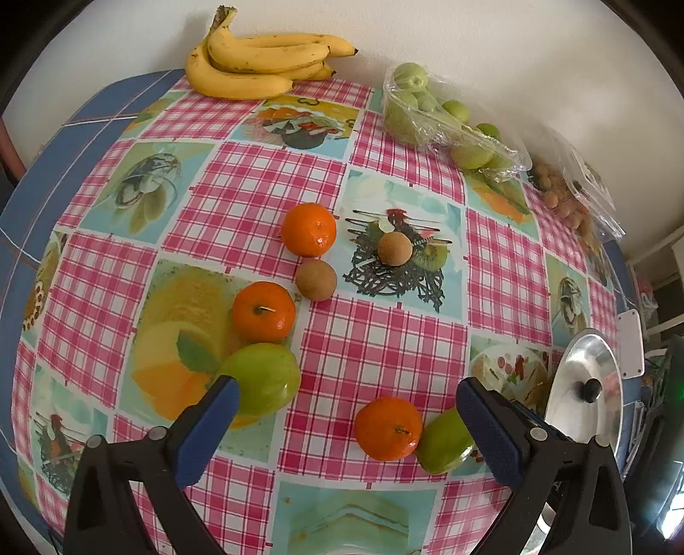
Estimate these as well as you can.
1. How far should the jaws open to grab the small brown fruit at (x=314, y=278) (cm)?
Around 2.6 cm, I'd say.
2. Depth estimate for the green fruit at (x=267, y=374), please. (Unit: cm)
Somewhere near 12.3 cm.
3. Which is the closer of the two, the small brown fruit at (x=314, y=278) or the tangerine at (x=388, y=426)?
The tangerine sits closer.
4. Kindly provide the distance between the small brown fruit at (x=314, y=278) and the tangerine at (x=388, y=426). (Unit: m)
The distance is about 0.096 m.
